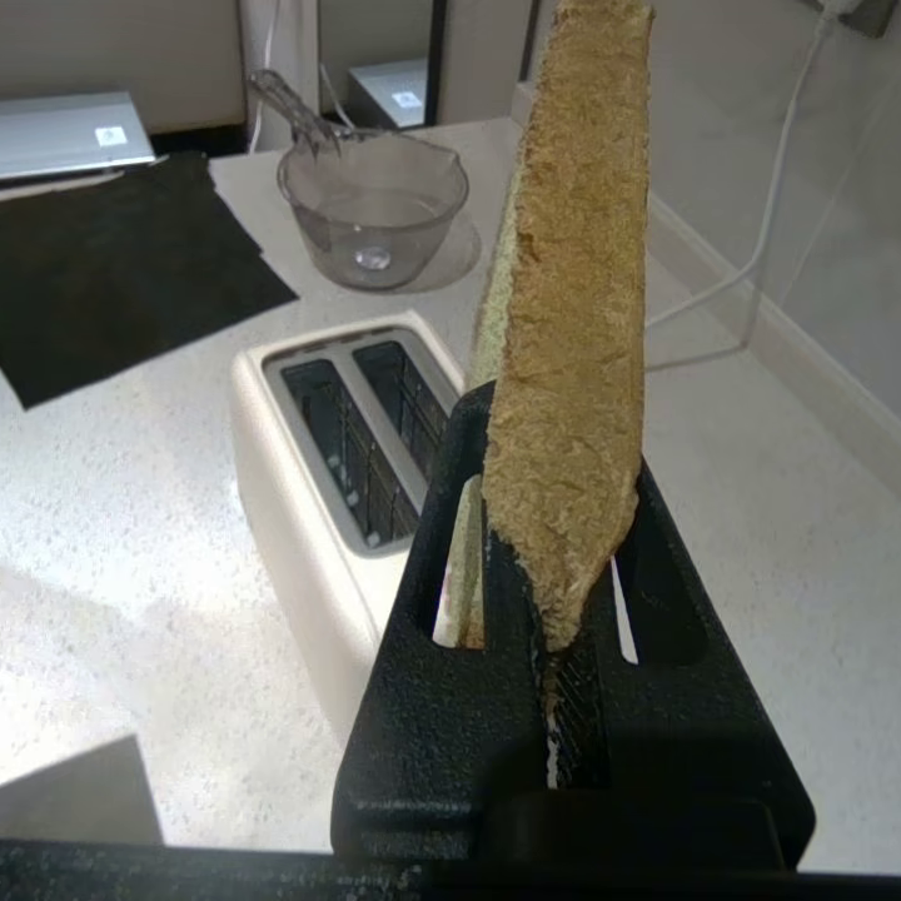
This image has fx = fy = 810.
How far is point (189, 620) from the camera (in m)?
0.52
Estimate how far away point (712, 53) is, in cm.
71.8
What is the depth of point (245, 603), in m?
0.53
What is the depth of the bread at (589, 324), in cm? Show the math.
True size ≈ 1.6 cm
Edge pixels: (507, 319), (643, 328)
Size in pixels = √((643 - 507)² + (328 - 319)²) = 136 px
Depth = focal length × true size / size in pixels = 810 × 1.6 / 136 = 9.5 cm
